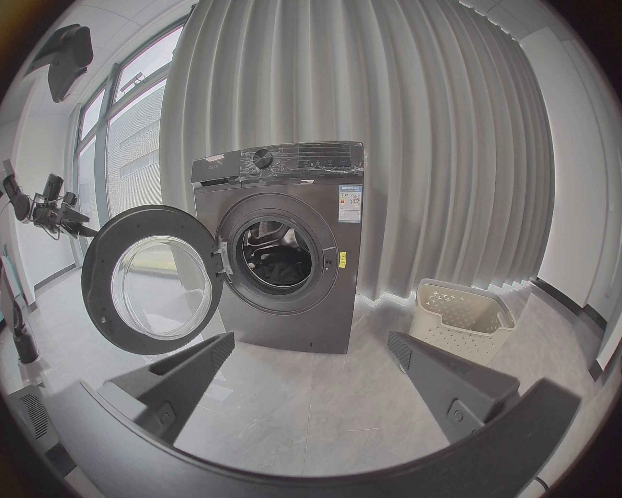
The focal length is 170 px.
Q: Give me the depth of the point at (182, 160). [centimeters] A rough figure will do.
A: 81
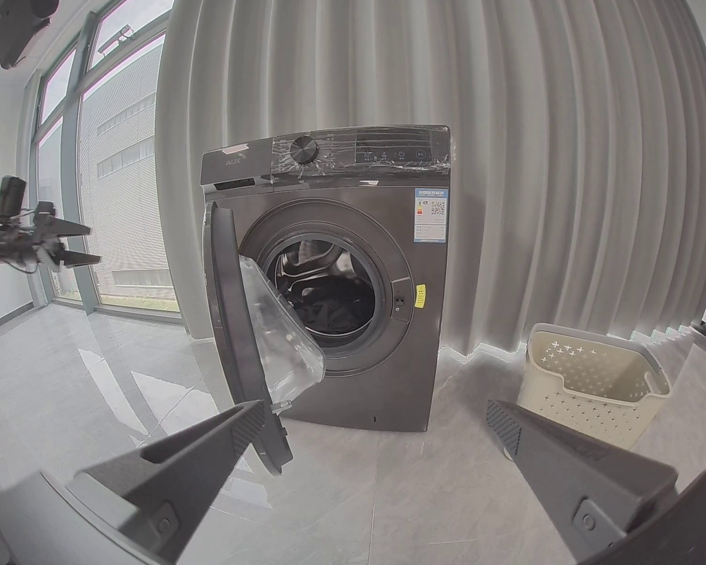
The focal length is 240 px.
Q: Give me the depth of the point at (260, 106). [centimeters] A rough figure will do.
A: 81
